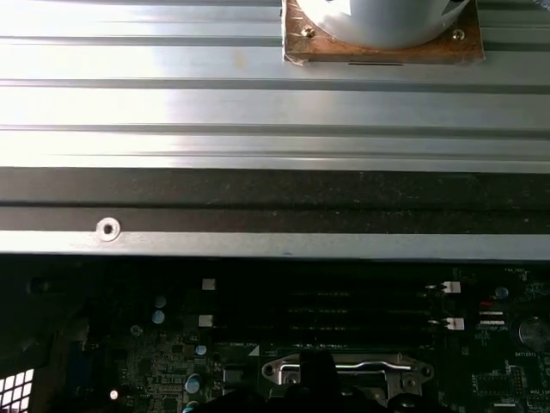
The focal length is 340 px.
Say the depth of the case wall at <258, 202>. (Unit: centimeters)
7.1 cm
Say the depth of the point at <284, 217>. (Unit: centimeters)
7.1 cm
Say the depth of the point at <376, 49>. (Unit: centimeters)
26.6 cm
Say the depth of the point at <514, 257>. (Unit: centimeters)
7.0 cm
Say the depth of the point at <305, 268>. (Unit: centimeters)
21.6 cm
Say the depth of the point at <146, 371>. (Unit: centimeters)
20.2 cm
